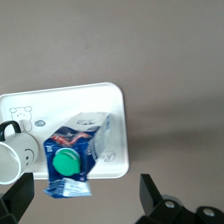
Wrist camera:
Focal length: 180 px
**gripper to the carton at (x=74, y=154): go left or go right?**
left

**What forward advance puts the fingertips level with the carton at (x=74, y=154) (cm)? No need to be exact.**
6 cm

